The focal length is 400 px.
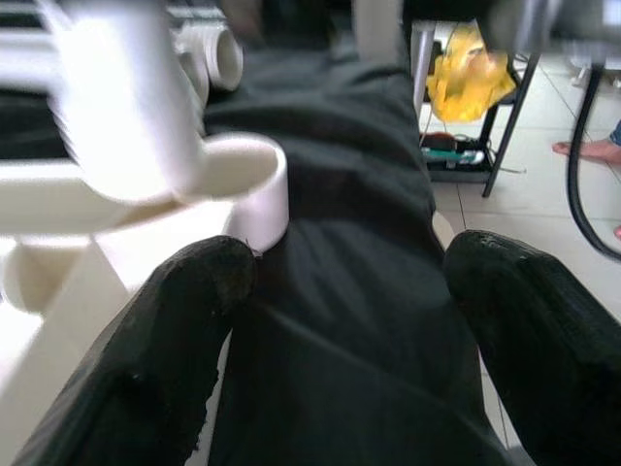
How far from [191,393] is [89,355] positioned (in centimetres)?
1.8

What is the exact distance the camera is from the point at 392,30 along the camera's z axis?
10.3cm

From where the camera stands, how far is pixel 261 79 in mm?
331

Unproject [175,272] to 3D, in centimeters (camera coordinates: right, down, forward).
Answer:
(-2.7, 0.8, 7.5)

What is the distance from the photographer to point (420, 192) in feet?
0.773

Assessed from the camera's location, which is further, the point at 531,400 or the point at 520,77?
the point at 520,77

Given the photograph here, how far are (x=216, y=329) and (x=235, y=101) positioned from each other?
0.836 ft

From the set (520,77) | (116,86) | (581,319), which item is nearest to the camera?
(581,319)

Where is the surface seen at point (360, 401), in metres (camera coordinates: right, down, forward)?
(0.017, 0.066, 0.151)

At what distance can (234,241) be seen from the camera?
10.2 centimetres

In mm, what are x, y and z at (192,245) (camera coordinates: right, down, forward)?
(-29, 3, 93)

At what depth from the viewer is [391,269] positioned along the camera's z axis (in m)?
0.202

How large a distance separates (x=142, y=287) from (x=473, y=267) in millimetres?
69

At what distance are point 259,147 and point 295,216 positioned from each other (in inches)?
1.77

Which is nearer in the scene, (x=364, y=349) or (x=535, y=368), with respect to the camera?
(x=535, y=368)

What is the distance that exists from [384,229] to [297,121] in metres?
0.112

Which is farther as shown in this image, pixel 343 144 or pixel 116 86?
pixel 343 144

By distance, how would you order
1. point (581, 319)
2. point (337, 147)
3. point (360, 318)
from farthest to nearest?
point (337, 147) > point (360, 318) > point (581, 319)

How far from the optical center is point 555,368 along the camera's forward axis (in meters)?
0.063

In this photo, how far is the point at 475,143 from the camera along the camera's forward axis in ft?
3.527

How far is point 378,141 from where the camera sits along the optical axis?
263 millimetres

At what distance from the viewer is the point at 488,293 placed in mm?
79
